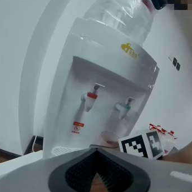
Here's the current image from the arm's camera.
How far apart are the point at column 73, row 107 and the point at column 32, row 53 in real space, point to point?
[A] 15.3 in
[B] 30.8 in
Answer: A
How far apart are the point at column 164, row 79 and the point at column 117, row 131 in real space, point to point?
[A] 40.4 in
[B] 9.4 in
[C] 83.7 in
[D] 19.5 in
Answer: A
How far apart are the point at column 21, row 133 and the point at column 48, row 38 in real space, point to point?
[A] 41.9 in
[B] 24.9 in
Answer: B
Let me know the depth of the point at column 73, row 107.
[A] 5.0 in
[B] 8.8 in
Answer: B
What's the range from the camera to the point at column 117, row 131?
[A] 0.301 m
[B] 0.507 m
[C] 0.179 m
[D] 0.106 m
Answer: A
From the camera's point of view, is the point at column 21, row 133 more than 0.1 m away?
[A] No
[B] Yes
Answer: B
